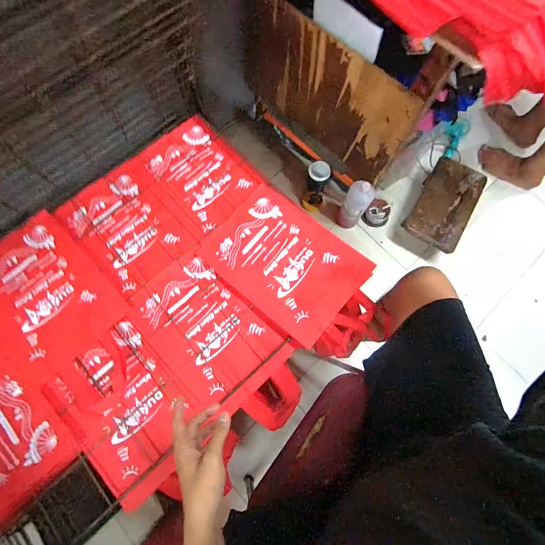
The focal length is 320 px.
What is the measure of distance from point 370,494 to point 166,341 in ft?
1.65

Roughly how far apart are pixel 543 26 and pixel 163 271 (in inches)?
30.81

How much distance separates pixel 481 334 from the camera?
1.12 meters

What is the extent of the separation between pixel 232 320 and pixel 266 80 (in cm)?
83.7

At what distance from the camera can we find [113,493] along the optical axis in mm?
654

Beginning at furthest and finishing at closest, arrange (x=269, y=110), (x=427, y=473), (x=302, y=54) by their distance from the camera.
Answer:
(x=269, y=110) > (x=302, y=54) > (x=427, y=473)

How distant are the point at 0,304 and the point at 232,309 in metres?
0.54

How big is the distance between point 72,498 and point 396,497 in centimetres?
89.7

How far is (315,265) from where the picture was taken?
0.75 metres

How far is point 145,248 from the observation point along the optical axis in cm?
81.2

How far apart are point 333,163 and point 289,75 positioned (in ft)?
1.04

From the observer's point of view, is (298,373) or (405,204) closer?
(298,373)

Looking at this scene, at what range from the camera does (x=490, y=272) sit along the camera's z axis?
1.09 metres

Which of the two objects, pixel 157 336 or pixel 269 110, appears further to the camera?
pixel 269 110

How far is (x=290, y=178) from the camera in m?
1.29

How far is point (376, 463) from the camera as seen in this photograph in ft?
1.80

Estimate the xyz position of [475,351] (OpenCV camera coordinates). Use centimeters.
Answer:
(36.8, 14.4, 57.5)

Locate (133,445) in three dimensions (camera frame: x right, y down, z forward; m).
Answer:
(-0.302, 0.377, 0.691)

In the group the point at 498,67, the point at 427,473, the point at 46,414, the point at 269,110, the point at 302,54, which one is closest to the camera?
the point at 498,67

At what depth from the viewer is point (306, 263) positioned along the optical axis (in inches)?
29.68

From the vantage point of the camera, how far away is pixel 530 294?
1.01m

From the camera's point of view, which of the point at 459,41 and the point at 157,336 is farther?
the point at 157,336

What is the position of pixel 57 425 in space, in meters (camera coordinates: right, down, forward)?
(-0.471, 0.335, 0.694)
